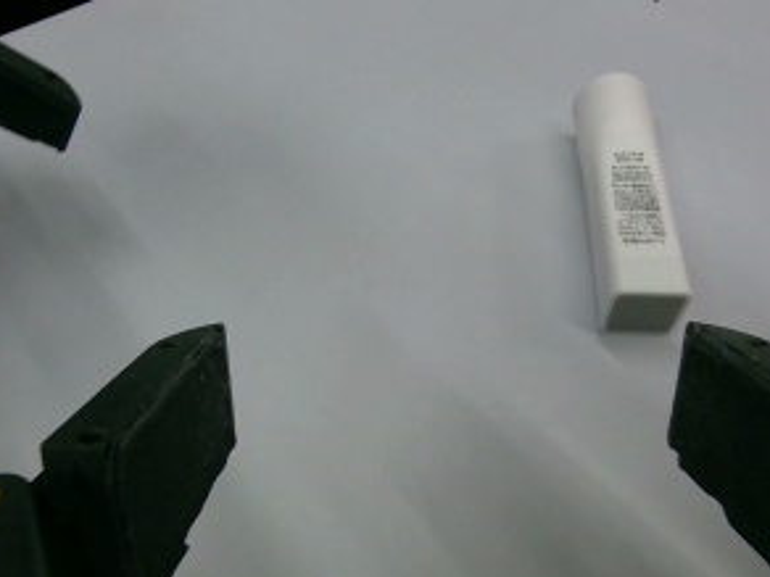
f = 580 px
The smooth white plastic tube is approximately 2 cm in width.
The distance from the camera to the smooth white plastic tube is 14 cm.
